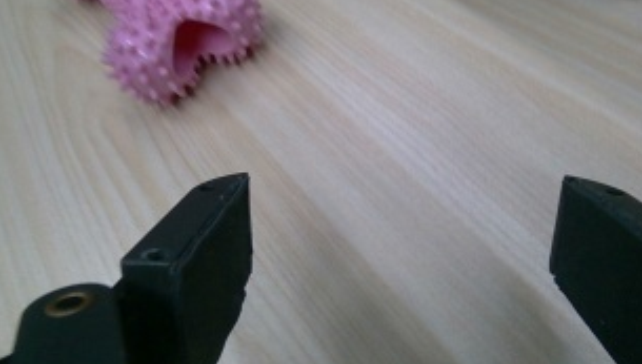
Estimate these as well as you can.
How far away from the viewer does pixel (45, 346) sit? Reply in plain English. That's 57mm.
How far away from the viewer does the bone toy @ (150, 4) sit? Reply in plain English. That's 160mm.
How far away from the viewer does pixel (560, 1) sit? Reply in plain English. That's 159mm.
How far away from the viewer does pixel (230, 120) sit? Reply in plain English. That's 165mm.
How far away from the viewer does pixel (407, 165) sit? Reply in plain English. That's 141mm.
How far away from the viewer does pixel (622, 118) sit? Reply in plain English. That's 133mm.
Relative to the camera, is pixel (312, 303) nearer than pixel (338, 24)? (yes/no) Yes.
